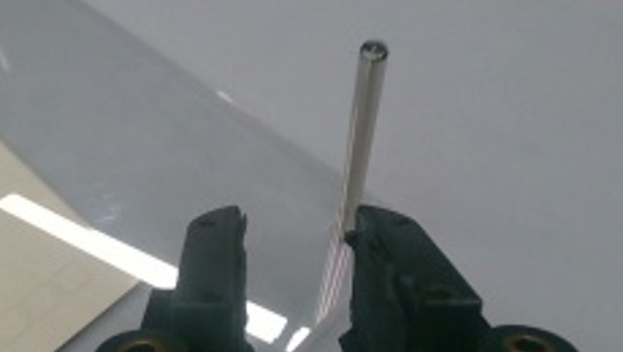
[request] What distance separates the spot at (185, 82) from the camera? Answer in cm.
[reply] I'd say 21.9 cm.
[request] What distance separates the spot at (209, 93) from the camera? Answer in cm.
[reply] The spot at (209, 93) sits about 21.6 cm away.
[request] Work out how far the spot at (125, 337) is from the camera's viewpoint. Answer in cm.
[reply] About 6.9 cm.
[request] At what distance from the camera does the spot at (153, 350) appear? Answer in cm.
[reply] It's 6.7 cm away.
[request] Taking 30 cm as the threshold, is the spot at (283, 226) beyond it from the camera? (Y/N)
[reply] N
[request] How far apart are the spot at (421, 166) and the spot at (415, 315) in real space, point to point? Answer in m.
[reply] Around 0.132 m, point to point.
